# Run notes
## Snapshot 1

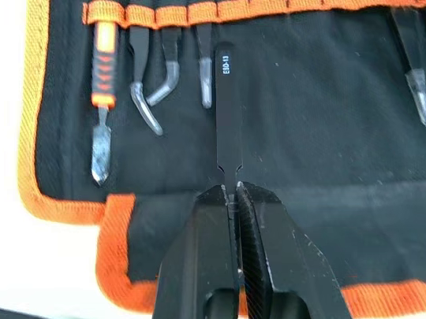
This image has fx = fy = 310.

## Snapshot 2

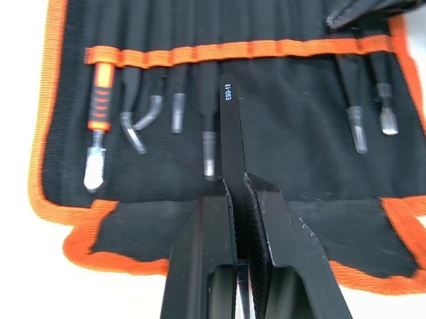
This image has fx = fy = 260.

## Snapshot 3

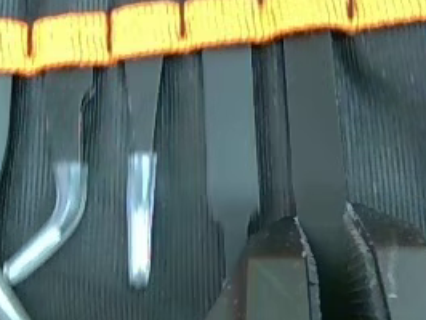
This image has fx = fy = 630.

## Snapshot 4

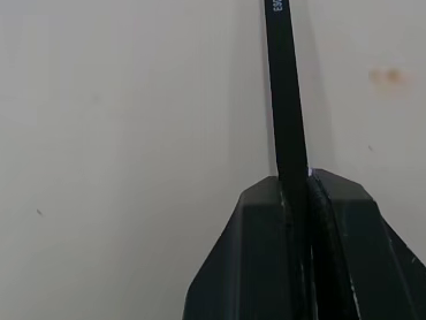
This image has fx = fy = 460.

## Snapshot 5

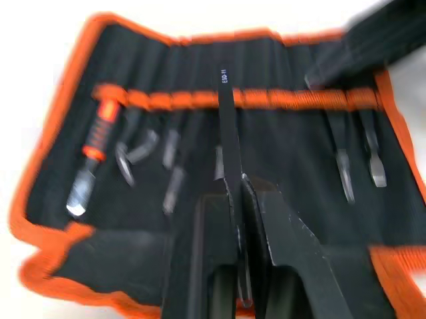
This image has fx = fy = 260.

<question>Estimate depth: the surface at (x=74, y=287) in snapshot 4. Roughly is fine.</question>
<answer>~108 millimeters</answer>
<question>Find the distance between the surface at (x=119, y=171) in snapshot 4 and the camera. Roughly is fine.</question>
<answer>~124 millimeters</answer>
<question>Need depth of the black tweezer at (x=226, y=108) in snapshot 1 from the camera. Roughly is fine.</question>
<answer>~131 millimeters</answer>
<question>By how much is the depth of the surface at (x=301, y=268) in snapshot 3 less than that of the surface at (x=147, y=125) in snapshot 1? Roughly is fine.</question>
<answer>59 millimeters</answer>
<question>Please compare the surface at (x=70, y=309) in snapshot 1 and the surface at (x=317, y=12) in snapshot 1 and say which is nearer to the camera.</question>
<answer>The surface at (x=70, y=309) in snapshot 1</answer>
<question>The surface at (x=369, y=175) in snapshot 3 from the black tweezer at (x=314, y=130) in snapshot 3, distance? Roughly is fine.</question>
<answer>~13 millimeters</answer>
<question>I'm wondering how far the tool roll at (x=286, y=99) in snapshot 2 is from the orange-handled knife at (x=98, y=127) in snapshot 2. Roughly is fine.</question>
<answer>~106 millimeters</answer>
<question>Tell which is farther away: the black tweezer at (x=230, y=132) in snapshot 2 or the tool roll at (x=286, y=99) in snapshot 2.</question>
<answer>The tool roll</answer>
